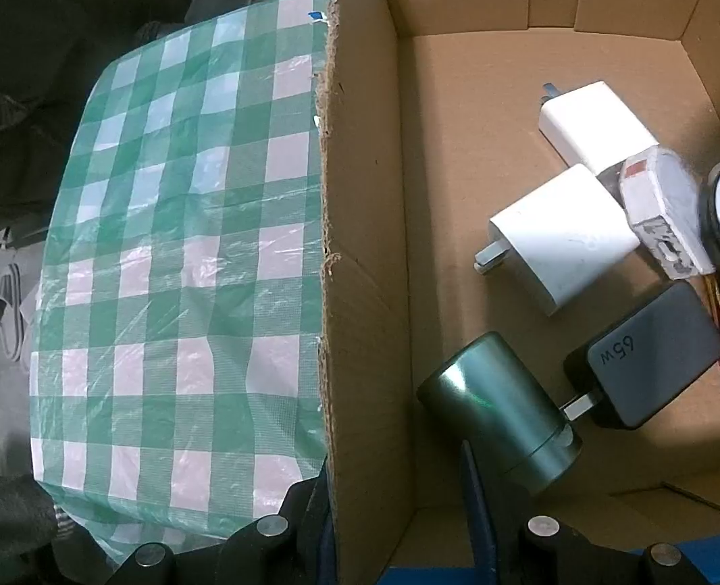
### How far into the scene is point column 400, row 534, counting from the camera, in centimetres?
13.3 centimetres

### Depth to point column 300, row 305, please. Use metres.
0.220 metres

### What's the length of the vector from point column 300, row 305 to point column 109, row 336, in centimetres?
14.7 centimetres

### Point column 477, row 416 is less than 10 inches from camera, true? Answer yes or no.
yes

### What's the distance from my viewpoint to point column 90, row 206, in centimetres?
28.4 centimetres

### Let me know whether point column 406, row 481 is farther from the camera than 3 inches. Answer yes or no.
yes

